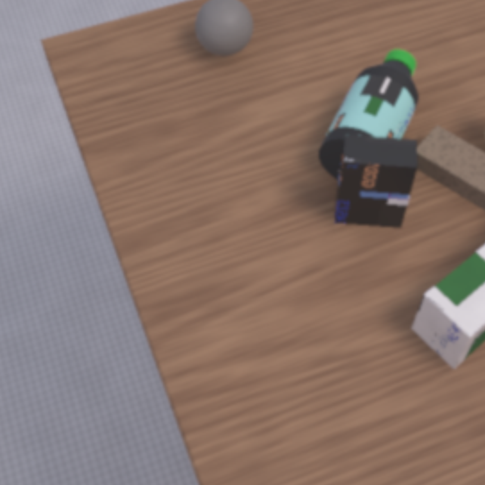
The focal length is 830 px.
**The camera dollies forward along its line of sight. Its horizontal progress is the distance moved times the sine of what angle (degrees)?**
about 32°

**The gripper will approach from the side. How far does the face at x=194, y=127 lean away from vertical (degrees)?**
about 90°

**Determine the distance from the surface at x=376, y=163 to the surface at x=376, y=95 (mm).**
about 99 mm

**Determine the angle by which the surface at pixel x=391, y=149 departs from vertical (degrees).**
about 90°

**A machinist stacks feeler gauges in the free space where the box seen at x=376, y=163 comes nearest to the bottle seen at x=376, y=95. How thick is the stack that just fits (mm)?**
about 5 mm

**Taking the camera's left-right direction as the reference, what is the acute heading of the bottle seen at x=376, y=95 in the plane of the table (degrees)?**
about 65°

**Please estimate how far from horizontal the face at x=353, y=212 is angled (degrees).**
about 90°

